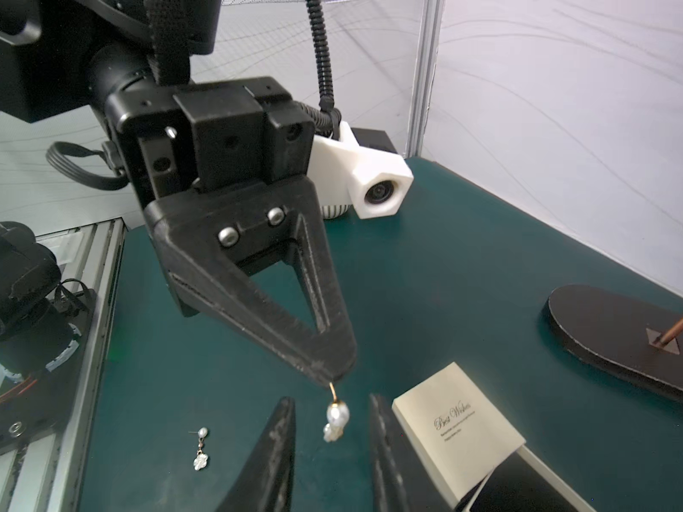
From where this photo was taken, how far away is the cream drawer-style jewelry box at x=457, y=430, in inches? Relative to the camera, the cream drawer-style jewelry box at x=457, y=430 sits at a depth of 10.4 inches.
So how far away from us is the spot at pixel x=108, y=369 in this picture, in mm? The spot at pixel x=108, y=369 appears at a camera distance of 324 millimetres.
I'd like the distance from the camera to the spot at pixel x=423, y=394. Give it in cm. The range from the camera to the spot at pixel x=423, y=394 is 28.8 centimetres.
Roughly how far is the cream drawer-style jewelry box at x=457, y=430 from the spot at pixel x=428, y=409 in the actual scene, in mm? The distance from the cream drawer-style jewelry box at x=457, y=430 to the spot at pixel x=428, y=409 is 27 millimetres.
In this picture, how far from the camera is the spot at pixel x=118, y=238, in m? The spot at pixel x=118, y=238 appears at a camera distance of 0.517 metres.
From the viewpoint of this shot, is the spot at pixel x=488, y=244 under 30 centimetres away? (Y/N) N
